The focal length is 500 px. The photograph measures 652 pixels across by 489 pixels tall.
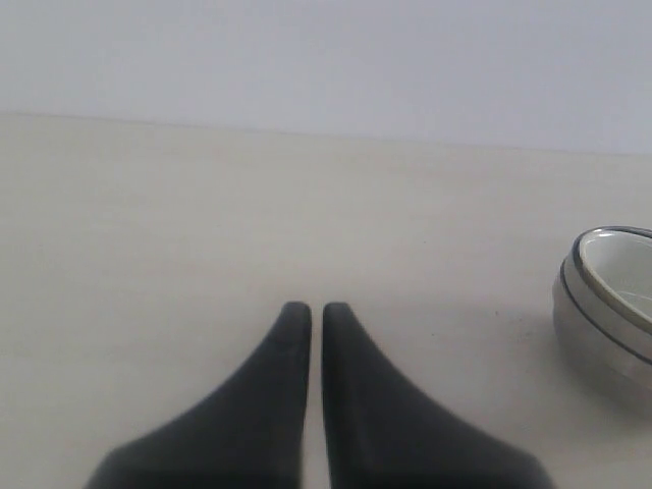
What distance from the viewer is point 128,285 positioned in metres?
0.41

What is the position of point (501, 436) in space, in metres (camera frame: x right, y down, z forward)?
(0.110, 0.133, 0.313)

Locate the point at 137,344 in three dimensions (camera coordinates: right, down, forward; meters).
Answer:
(-0.131, 0.086, 0.353)

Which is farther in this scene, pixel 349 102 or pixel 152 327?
pixel 349 102

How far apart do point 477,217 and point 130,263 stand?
0.35m

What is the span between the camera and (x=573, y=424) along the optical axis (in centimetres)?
31.9

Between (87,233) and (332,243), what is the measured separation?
0.732 feet

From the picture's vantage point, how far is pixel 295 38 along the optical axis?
24.39 inches

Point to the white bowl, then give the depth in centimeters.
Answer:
(626, 275), 36.4 centimeters

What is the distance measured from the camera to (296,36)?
0.62 m

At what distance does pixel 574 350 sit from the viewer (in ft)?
1.11

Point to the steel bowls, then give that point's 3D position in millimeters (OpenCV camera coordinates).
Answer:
(601, 336), at (167, 69, 305)

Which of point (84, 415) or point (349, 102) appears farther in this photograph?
point (349, 102)

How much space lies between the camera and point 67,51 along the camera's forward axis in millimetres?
633

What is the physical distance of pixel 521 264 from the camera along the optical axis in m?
0.47

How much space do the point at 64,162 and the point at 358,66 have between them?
0.37 meters

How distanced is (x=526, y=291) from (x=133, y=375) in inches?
12.40

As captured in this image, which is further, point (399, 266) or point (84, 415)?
point (399, 266)

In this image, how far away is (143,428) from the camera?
11.91 inches
